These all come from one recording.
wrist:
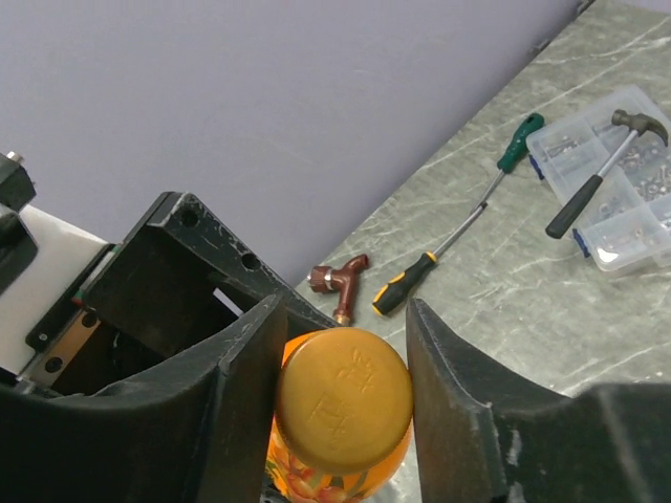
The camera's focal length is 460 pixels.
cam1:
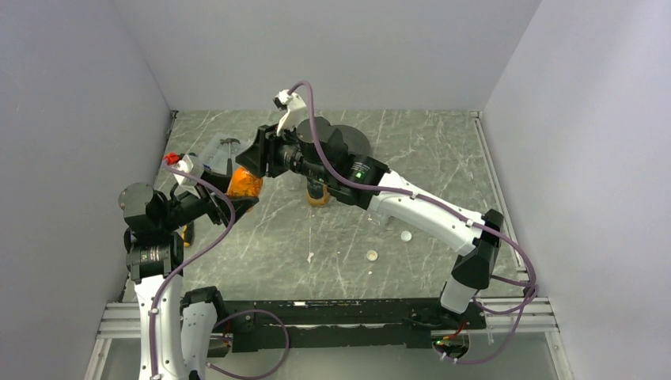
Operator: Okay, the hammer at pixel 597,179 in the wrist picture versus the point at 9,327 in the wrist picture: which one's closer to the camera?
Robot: the point at 9,327 in the wrist picture
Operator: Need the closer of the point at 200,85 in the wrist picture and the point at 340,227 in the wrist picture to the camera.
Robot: the point at 200,85 in the wrist picture
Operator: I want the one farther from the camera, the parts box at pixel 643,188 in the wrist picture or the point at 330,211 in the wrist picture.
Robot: the point at 330,211 in the wrist picture
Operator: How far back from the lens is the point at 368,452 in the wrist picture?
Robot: about 11.9 cm
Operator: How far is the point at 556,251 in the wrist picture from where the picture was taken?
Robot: about 50.7 cm
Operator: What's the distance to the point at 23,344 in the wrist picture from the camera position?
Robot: about 17.8 cm
